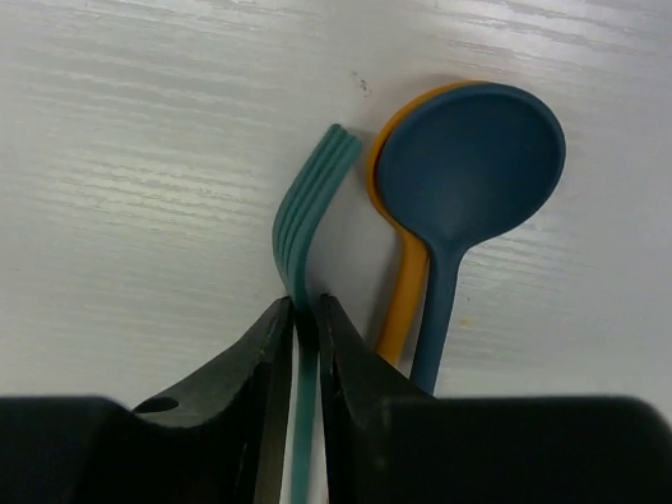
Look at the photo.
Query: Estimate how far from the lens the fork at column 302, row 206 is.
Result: 0.126 metres.
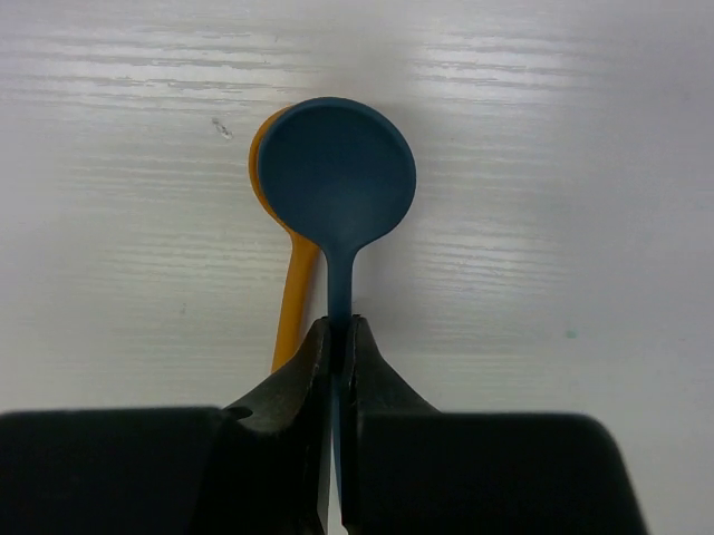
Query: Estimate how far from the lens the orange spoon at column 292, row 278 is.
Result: 0.152 metres.
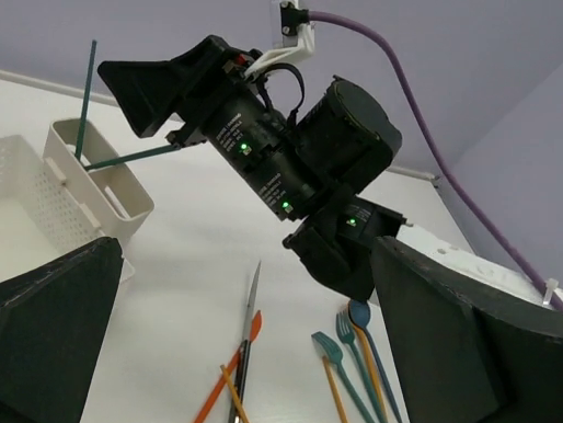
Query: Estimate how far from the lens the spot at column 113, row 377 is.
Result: 0.422 metres.
